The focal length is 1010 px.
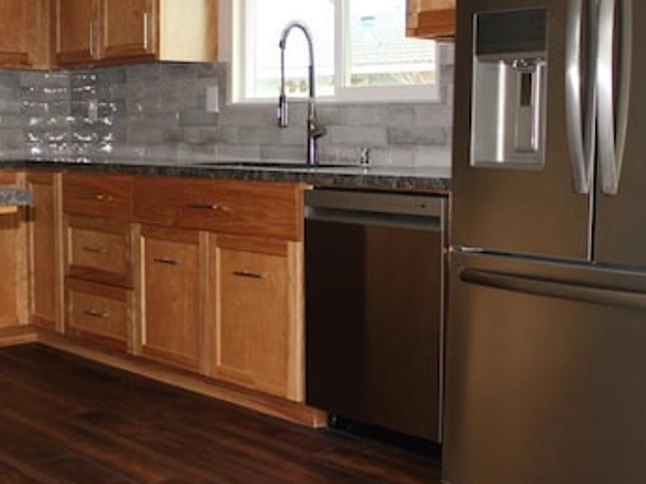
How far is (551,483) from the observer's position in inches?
105

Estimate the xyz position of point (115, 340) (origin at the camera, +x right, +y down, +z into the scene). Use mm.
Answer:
(-896, 425, 4347)

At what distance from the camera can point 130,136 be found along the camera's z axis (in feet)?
17.3

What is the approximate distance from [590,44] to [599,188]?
1.16ft

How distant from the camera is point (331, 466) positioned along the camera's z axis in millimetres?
3172

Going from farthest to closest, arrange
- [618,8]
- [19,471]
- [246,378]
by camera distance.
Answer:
1. [246,378]
2. [19,471]
3. [618,8]

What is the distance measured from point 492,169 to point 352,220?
679 millimetres

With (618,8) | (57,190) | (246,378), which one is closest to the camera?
(618,8)

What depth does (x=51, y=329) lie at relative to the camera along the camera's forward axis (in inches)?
188

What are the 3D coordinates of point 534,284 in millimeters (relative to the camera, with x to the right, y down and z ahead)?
(550, 109, 2661)

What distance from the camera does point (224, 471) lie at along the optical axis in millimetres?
3109

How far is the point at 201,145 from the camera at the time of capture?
4.85 metres

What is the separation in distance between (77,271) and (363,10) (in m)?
1.75

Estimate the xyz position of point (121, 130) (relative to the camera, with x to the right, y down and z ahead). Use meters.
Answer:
(-1.08, -0.60, 5.35)

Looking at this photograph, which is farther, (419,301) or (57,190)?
(57,190)

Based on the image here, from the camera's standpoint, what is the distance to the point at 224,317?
3761 millimetres

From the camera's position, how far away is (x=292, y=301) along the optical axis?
3.50 meters

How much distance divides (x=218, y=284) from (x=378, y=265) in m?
0.80

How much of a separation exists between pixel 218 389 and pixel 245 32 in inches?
66.5

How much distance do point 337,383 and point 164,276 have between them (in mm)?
1013

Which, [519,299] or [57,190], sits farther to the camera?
[57,190]

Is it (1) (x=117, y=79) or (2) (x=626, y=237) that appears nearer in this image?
(2) (x=626, y=237)

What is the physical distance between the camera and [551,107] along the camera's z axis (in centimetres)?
259
